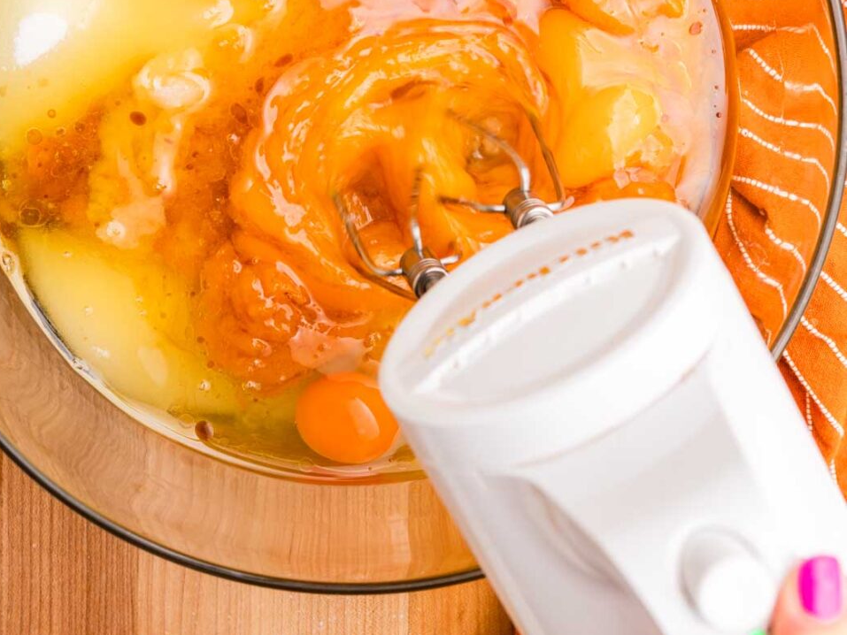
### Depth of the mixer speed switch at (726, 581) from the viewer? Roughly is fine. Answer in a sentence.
Measured from the camera, the mixer speed switch at (726, 581) is 36 centimetres away.

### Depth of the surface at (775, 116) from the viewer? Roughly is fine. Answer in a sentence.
Measured from the camera, the surface at (775, 116) is 56 centimetres away.

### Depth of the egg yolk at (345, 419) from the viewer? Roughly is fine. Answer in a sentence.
Measured from the camera, the egg yolk at (345, 419) is 54 centimetres away.

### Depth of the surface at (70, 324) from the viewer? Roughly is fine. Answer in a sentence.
Measured from the camera, the surface at (70, 324) is 56 centimetres away.

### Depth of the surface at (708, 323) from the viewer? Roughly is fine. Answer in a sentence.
Measured from the camera, the surface at (708, 323) is 38 centimetres away.

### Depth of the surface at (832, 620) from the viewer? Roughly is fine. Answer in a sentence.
Measured from the camera, the surface at (832, 620) is 37 centimetres away.

